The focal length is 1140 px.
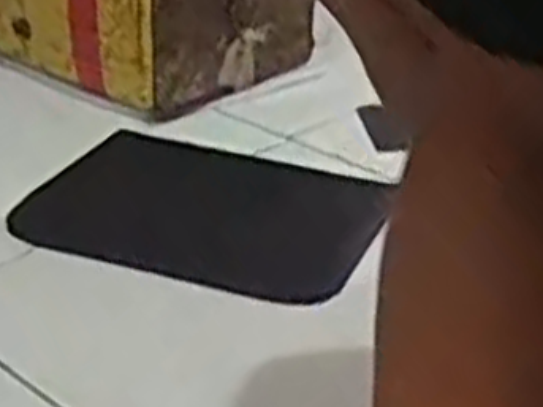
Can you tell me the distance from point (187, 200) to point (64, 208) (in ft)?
0.354

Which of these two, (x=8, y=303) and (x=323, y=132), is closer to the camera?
(x=8, y=303)

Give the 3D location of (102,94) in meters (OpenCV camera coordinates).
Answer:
(-0.167, -0.107, 1.115)

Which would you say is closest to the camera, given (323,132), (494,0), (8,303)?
(494,0)

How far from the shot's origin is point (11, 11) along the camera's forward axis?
1.173 meters

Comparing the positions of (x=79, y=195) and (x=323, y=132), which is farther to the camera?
(x=323, y=132)

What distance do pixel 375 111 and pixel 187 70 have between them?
189mm

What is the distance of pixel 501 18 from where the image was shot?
401mm

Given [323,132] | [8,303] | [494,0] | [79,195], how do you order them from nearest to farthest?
[494,0] → [8,303] → [79,195] → [323,132]

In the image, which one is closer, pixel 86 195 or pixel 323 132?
pixel 86 195

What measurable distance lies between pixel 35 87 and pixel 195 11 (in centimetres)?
27.5

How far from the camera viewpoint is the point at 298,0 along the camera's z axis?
116.9cm

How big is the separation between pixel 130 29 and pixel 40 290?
30.7 cm

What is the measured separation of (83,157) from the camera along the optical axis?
101.9cm

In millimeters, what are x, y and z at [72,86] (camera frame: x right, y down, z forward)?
(-204, -120, 1158)

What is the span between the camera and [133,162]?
1.016 meters

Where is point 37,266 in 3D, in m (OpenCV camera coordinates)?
(-0.180, 0.049, 0.875)

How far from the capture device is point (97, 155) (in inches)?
39.84

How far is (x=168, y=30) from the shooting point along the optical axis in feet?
3.420

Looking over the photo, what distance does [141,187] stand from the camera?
1.000 metres

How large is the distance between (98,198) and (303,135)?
8.43 inches

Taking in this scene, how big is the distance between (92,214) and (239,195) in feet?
0.427

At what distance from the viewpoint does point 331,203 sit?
1.000 m
